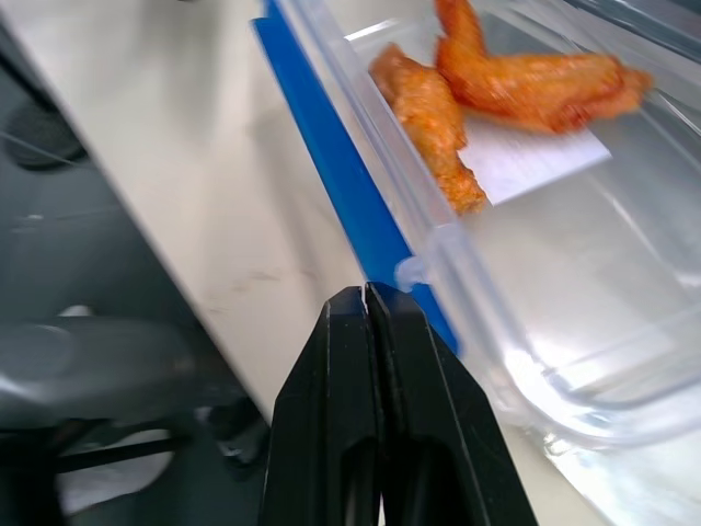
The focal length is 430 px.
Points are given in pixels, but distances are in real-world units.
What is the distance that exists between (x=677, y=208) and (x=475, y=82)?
9.4cm

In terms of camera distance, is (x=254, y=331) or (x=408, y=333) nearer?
(x=408, y=333)

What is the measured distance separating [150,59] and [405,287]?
0.256 m

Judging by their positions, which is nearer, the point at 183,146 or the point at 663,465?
the point at 663,465

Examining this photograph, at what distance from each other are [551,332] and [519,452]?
0.044 metres

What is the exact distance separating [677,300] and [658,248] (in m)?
0.022

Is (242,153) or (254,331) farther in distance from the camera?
(242,153)

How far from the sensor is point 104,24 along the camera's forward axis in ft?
0.994

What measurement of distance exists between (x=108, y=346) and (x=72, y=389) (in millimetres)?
43

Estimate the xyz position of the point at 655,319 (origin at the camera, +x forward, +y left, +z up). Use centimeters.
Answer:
(15.3, -11.2, -2.1)

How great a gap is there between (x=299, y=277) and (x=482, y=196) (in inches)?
3.24

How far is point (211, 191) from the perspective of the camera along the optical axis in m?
0.218

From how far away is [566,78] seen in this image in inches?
6.47

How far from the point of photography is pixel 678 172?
0.573 ft

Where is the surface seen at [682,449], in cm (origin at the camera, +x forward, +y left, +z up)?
(13.5, -10.7, -5.9)

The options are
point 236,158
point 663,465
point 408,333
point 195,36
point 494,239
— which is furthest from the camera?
point 195,36

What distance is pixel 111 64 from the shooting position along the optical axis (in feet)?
0.920

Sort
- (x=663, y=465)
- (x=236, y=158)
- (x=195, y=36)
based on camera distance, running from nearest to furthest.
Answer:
1. (x=663, y=465)
2. (x=236, y=158)
3. (x=195, y=36)

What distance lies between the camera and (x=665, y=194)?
6.78 inches

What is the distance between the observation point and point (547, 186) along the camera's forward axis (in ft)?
0.590

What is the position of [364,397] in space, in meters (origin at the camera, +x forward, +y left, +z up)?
(0.061, -0.003, -0.019)

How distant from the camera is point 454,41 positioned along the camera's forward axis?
7.11 inches

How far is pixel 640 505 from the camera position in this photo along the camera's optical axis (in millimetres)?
131
